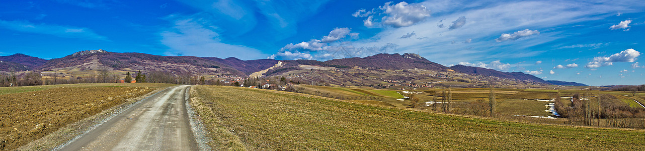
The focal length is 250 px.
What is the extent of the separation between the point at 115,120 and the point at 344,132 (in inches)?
585

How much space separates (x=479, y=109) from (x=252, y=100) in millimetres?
42352

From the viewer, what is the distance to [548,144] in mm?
14055

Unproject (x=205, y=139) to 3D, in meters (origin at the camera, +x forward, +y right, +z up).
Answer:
(12.40, -5.71, -3.13)

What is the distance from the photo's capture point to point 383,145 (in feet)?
40.3

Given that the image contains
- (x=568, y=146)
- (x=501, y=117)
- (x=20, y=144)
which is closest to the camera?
(x=20, y=144)

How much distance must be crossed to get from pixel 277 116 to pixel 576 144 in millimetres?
18972

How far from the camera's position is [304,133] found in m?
14.3

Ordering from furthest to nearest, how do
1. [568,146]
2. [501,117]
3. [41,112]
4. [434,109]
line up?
[434,109]
[501,117]
[41,112]
[568,146]

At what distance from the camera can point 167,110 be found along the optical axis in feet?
71.5

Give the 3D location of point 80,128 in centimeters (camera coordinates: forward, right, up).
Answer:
(1412, -1344, -292)

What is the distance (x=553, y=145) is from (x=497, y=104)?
248ft

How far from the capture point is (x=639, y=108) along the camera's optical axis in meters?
59.6

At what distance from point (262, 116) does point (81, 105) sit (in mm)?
15662

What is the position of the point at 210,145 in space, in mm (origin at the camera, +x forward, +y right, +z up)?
(11516, -5075, -3159)

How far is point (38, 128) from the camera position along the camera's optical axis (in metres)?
13.0

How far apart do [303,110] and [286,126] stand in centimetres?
887

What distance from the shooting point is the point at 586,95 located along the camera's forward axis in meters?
67.0

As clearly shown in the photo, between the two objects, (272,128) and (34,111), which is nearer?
(272,128)

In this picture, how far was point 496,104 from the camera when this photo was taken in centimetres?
7731

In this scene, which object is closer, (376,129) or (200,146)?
(200,146)

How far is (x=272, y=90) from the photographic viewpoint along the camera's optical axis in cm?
7019
